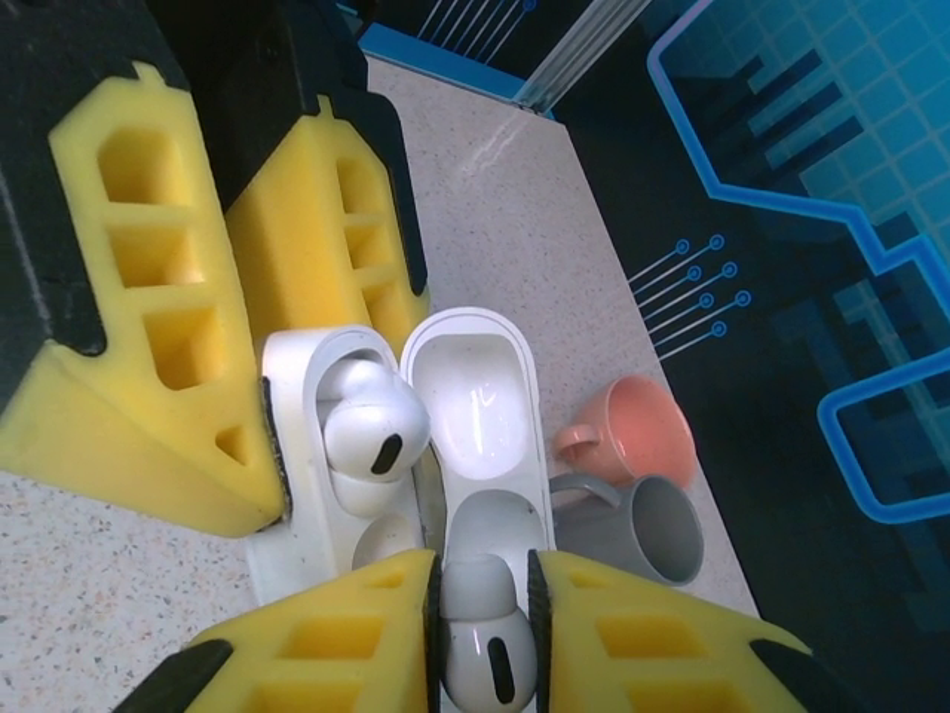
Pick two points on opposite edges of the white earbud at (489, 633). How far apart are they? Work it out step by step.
Physical size ≈ 1.3 cm
Endpoints: (444, 635), (530, 632)
Size in pixels = √((530 − 444)² + (635 − 632)²) = 86 px
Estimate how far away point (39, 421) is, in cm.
6.7
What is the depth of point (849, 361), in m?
0.569
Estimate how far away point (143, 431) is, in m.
0.067
